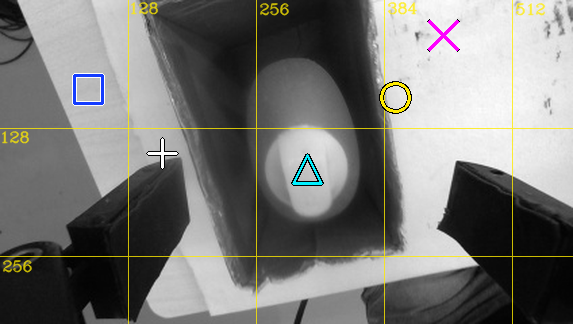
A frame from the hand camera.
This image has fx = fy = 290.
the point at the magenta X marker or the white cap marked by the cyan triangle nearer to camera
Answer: The white cap marked by the cyan triangle
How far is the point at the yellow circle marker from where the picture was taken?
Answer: Approximately 29.2 cm
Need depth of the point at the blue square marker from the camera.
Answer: Approximately 32.9 cm
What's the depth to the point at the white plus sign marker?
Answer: Approximately 33.0 cm
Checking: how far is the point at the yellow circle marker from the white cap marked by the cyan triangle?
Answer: Approximately 22.0 cm
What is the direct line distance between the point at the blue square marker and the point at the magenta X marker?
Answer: Approximately 37.9 cm
